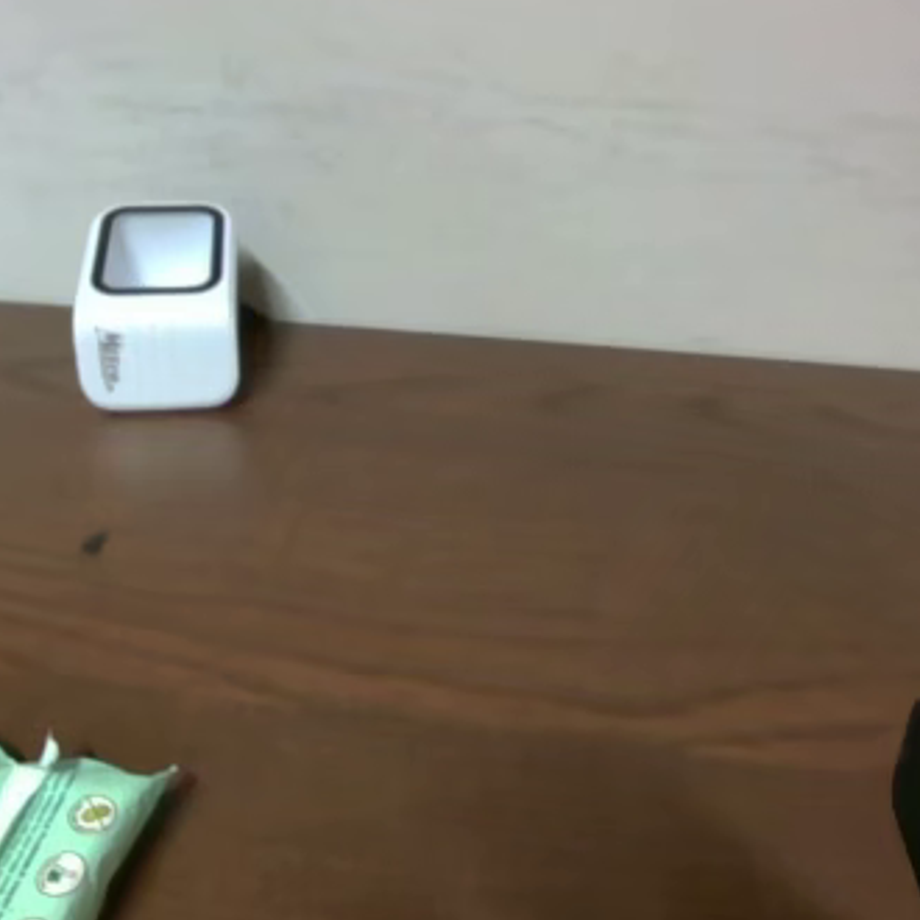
Which would be closer to the fingertips, the white barcode scanner at pixel column 157, row 305 or the green packet at pixel column 76, row 807?
The green packet
